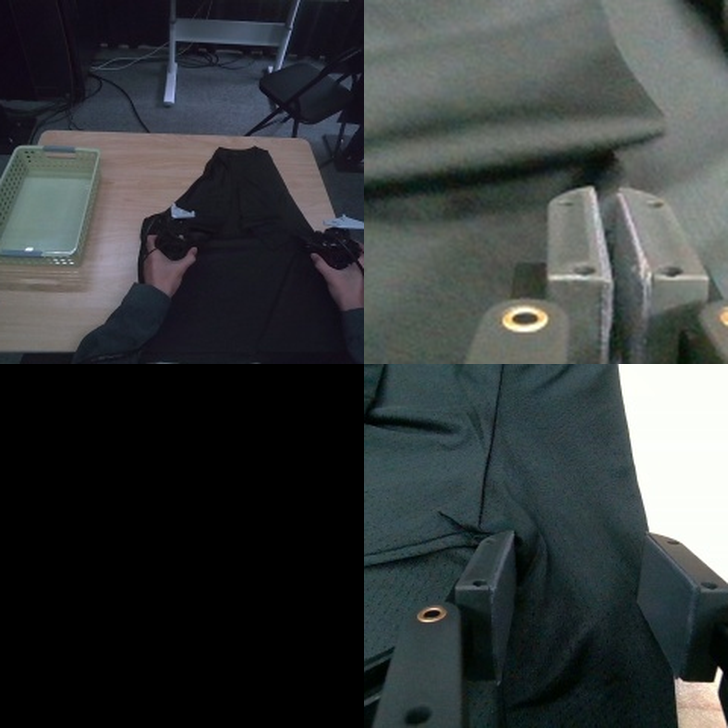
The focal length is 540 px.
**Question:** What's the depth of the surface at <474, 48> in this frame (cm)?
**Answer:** 16.0

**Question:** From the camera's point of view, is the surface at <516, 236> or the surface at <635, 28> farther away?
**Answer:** surface at <635, 28>

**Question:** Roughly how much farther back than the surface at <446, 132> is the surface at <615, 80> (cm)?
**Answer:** 2.5

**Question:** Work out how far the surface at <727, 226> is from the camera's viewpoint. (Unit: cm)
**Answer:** 15.0

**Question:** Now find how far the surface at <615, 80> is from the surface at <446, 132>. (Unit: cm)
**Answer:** 5.7

